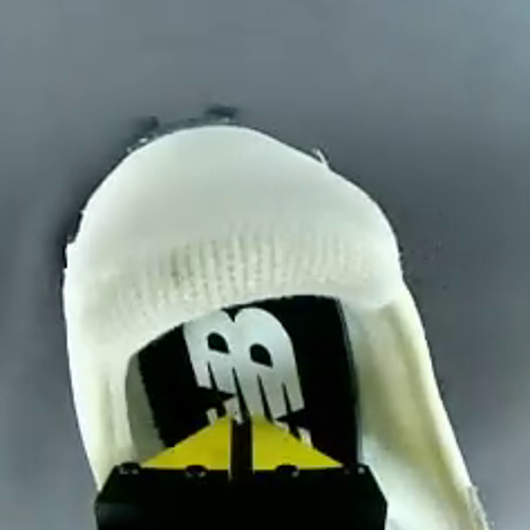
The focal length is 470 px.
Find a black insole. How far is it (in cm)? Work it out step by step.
Pixel: (271, 361)
Endpoints: (144, 380), (354, 380)
Size in the image = 354 - 144 = 210 px
Actual size ≈ 6.1 cm
Depth = focal length × actual size / size in the image = 470 × 6.1 / 210 = 13.7 cm
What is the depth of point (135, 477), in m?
0.083
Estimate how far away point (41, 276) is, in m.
0.156
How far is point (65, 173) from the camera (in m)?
0.156
